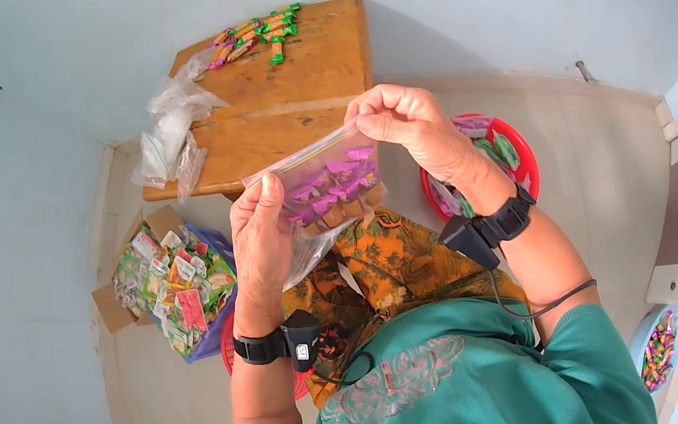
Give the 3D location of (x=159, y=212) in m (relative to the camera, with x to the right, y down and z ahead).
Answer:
(-0.722, -0.001, 1.006)

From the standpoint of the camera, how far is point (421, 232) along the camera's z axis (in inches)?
18.21

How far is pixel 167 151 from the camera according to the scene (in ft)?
1.875

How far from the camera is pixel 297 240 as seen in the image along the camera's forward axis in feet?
1.564

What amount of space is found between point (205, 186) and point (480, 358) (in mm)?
575

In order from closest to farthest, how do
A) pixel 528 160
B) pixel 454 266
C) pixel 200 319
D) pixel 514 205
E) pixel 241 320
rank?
pixel 514 205 < pixel 241 320 < pixel 454 266 < pixel 528 160 < pixel 200 319

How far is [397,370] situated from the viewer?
11.39 inches

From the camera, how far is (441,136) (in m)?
0.240

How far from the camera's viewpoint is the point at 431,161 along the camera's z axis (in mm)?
251

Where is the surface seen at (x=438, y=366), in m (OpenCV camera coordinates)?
(0.102, 0.153, 0.247)

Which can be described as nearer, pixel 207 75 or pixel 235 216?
pixel 235 216

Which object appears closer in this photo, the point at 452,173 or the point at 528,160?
the point at 452,173

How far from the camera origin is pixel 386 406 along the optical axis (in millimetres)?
231

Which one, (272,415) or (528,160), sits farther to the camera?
(528,160)

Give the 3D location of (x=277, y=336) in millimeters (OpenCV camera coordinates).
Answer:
(-67, 139, 296)

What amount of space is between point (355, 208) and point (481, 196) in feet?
0.477

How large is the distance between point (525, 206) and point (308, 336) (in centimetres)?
26.2

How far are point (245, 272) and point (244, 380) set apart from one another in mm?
147

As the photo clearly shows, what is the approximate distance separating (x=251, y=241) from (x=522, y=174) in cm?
80.0

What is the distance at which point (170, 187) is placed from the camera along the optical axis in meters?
0.587

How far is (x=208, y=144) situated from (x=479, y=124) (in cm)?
76.1

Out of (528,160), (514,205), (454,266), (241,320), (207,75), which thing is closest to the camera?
(514,205)

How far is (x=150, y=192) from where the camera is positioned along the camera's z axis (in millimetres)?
606
